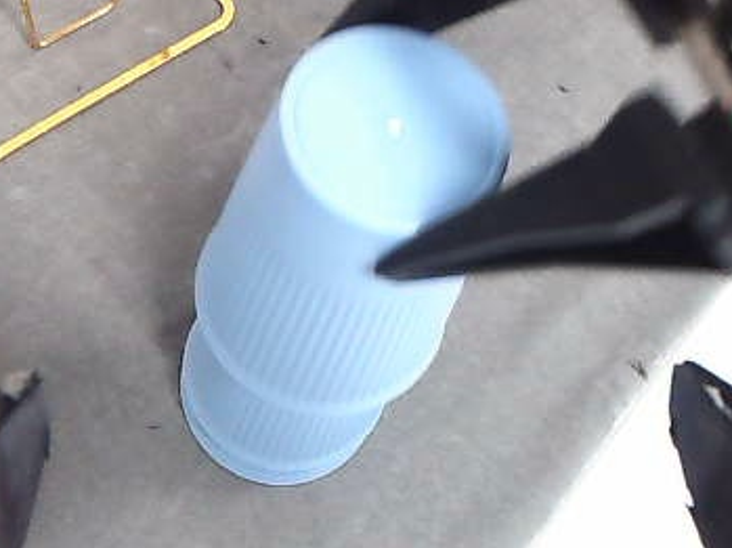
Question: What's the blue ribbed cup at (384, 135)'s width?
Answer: 69 millimeters

